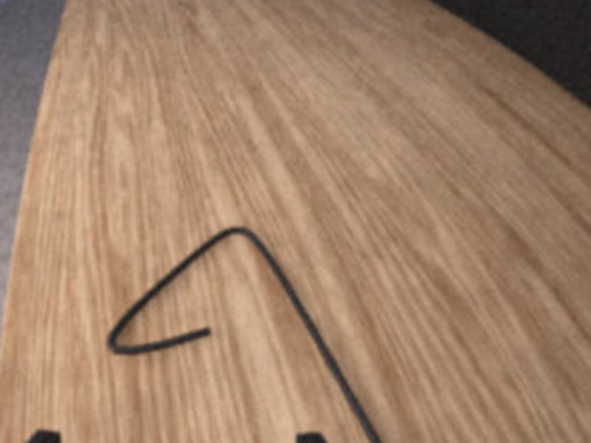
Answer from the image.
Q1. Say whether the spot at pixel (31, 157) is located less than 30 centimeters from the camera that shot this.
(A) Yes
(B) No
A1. B

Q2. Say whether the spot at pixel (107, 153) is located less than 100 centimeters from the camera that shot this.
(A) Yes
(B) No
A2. A

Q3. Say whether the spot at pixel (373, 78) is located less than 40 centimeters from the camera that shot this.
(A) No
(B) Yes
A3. A

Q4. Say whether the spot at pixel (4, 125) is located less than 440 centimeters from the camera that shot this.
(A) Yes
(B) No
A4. A

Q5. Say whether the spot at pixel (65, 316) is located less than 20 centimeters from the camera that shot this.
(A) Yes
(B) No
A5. B

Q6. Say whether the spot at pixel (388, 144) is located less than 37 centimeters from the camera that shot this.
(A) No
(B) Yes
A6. A

